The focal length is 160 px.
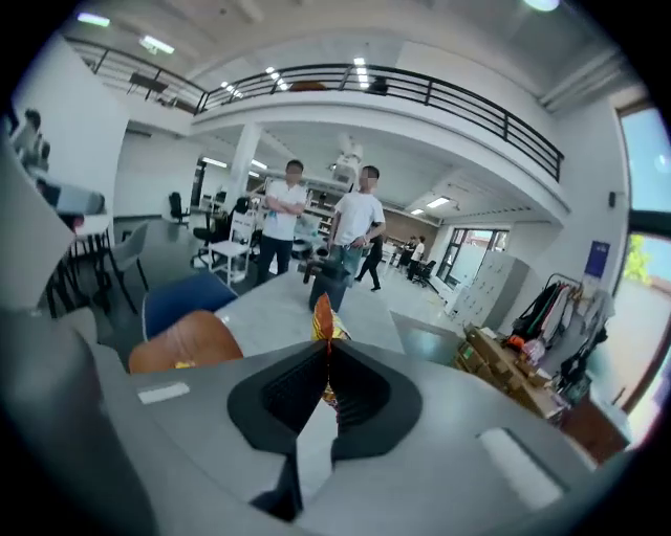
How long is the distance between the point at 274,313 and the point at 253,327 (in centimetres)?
10.7

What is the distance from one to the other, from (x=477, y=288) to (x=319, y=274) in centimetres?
357.6

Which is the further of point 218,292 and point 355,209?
point 355,209

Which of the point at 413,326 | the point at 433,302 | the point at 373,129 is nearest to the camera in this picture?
the point at 373,129

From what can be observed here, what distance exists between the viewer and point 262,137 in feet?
9.247

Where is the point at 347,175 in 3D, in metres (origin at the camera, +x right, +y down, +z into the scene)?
(0.194, -1.165, 1.945)

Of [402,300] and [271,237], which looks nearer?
[271,237]

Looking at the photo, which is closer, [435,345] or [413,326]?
[435,345]

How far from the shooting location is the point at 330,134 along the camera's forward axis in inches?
99.45

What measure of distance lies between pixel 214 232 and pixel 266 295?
2.070 m

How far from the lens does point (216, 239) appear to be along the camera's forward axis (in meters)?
2.002

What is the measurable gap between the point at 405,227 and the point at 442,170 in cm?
292.6

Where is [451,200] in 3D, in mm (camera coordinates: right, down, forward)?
(2540, -1345, 2816)

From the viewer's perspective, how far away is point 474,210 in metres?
3.283

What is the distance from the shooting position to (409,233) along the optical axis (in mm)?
5166

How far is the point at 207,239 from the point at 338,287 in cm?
233.5

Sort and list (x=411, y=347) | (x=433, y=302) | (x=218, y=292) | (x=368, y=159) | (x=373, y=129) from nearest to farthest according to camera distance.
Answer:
1. (x=218, y=292)
2. (x=373, y=129)
3. (x=411, y=347)
4. (x=368, y=159)
5. (x=433, y=302)

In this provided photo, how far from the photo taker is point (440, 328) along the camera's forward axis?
2.559 meters

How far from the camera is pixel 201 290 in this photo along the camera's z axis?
48.0cm

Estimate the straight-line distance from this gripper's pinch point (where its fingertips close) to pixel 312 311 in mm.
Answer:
567

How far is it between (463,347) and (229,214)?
12.852 ft

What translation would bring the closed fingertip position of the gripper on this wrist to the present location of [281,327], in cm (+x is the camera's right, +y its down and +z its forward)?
(-17.0, 16.9, 40.5)

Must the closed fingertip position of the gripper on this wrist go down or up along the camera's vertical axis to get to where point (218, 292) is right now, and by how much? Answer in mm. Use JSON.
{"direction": "down", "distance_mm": 65}

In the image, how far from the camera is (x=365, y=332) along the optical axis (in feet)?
1.984

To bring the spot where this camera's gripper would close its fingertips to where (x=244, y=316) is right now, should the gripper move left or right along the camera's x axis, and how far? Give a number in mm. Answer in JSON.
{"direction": "left", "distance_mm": 300}

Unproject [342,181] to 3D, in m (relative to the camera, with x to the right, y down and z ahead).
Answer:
(0.127, -1.102, 2.006)

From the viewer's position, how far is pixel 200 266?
76.75 inches
